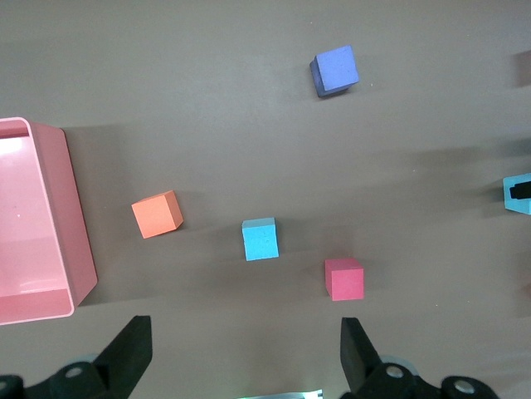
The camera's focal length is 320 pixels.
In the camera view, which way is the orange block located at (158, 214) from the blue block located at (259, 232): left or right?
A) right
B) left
B
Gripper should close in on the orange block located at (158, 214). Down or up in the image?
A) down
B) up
B
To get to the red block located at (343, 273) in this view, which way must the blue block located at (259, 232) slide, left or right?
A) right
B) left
A
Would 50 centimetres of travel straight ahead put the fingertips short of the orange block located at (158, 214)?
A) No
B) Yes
A
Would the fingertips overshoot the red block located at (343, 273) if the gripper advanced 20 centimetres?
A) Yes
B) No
B
